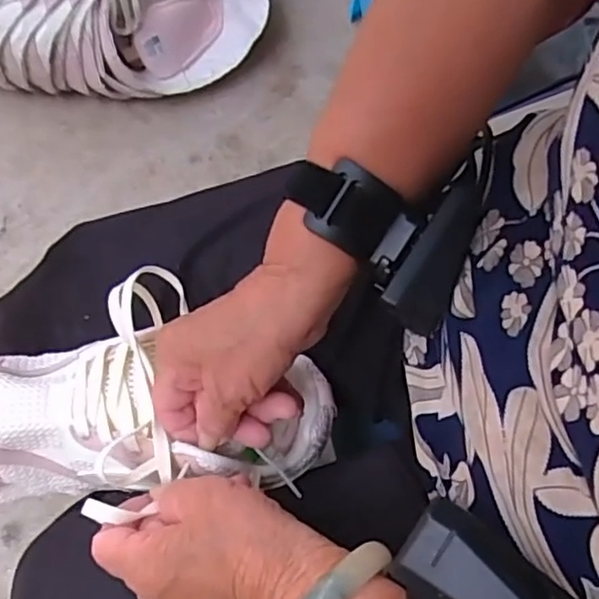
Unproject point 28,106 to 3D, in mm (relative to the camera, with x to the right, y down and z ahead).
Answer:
(-372, -257, 900)

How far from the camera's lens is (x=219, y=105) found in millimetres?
919

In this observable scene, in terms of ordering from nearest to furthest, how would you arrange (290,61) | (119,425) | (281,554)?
(281,554) → (119,425) → (290,61)

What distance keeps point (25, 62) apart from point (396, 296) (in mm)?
691

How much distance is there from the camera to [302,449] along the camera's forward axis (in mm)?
383

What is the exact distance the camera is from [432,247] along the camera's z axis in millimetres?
319

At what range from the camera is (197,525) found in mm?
279

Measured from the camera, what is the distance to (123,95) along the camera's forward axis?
0.885m

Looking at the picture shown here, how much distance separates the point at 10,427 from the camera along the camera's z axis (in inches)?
14.25

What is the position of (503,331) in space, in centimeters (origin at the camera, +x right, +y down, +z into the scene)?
(9.3, 1.6, 29.6)

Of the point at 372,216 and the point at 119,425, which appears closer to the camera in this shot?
the point at 372,216

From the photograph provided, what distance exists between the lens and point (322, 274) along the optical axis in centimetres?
30.5

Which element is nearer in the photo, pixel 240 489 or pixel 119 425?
pixel 240 489

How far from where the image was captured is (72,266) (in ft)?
1.461

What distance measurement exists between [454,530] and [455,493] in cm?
8.4

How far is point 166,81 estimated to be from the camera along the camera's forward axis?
89.0cm

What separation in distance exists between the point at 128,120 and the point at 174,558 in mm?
739

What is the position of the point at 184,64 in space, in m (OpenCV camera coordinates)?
(-0.158, -0.312, 0.904)

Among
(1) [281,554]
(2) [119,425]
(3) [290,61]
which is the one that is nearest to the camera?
(1) [281,554]

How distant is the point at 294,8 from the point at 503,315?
0.874 meters

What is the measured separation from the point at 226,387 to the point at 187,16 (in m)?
0.700

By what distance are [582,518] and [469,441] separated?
59 millimetres

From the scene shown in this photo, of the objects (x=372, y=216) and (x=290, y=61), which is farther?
(x=290, y=61)
